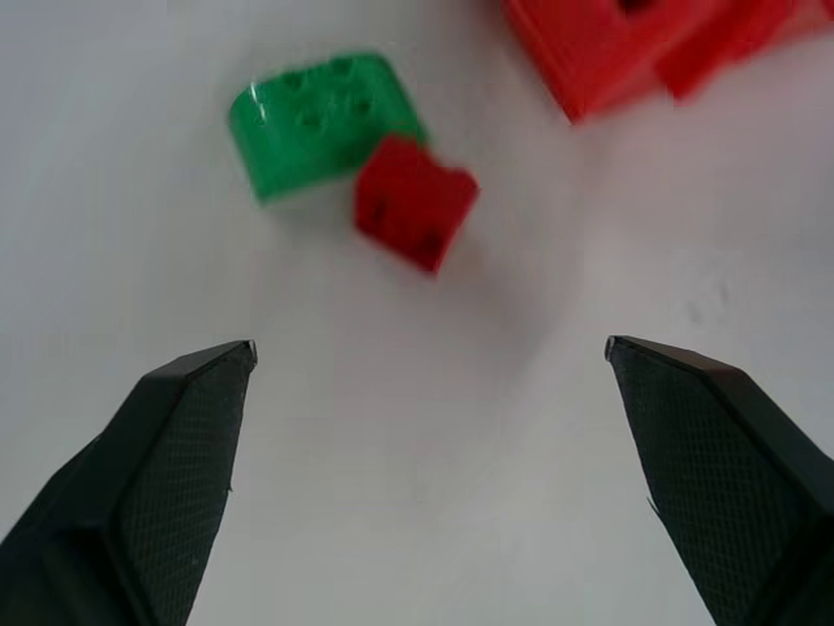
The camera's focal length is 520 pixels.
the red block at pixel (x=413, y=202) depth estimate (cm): 14.9
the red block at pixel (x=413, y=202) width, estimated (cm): 3.3
